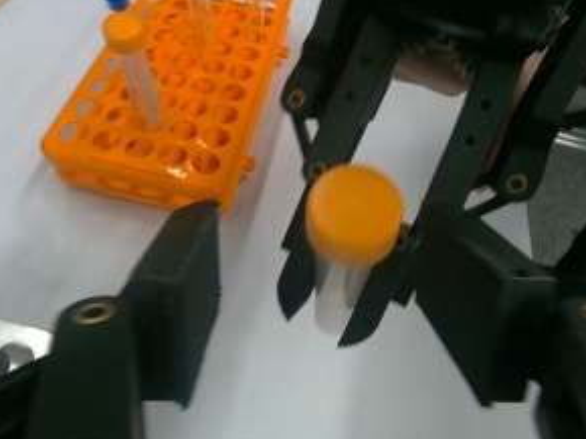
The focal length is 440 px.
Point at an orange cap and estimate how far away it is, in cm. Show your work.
Position in the image: (354, 205)
Edge pixels: (344, 264), (363, 167)
Apparent size = √((363 - 344)² + (264 - 167)²) = 99 px
Real size ≈ 2.4 cm
Distance from the camera = focal length · real size / apparent size = 440 · 2.4 / 99 = 10.7 cm
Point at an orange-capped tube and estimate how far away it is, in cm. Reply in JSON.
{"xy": [126, 33], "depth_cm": 21.9}
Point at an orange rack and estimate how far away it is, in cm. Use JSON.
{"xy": [176, 166], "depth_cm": 27.7}
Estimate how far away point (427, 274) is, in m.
0.10
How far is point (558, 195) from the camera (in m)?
1.27
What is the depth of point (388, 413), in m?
0.26
